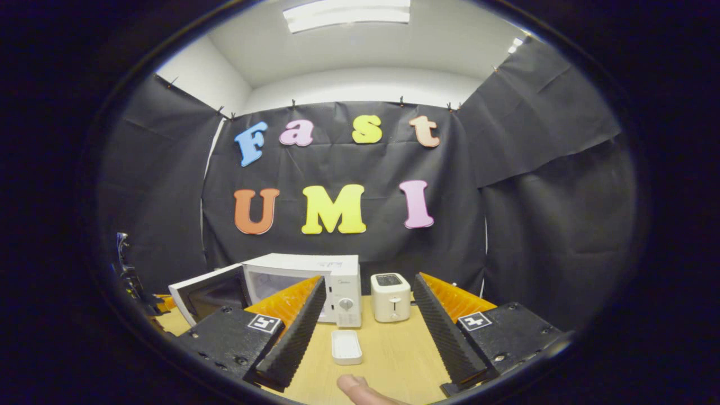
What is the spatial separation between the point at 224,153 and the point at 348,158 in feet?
3.212

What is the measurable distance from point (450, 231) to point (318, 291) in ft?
3.346

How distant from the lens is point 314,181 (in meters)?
1.044

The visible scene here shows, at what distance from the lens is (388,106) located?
1.165m

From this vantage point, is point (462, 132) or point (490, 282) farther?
point (462, 132)

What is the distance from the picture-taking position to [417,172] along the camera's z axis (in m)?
1.055

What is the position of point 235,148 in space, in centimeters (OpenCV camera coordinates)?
(-95.0, -49.5, 104.3)

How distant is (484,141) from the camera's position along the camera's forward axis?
0.882m

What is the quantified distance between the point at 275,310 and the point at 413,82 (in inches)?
76.06

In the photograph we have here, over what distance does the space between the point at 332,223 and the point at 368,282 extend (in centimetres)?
43.2

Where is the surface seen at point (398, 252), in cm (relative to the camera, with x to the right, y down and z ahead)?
(20.3, 28.9, 95.8)

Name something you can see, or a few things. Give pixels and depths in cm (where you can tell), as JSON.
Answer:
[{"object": "small white rectangular dish", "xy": [346, 346]}, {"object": "cream-coloured toaster", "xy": [390, 297], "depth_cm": 52.7}]

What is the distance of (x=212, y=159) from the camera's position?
959 millimetres

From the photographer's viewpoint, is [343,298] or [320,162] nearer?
[343,298]

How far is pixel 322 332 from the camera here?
1.475 ft

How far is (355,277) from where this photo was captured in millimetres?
489

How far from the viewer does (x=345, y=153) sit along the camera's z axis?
1.090 metres

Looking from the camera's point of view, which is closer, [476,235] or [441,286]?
[441,286]
